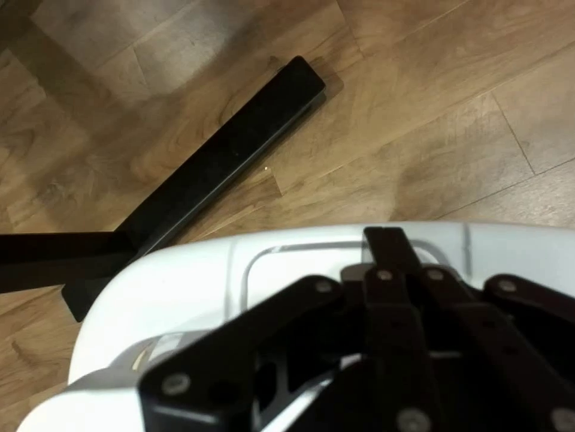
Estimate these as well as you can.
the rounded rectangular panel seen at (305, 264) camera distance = 19.1 centimeters.
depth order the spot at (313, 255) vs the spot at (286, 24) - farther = The spot at (286, 24).
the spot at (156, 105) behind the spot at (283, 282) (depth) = 75.4 centimeters.
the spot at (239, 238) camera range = 21.0 centimeters.
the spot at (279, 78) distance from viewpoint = 74.4 centimeters.
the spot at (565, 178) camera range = 65.7 centimeters.
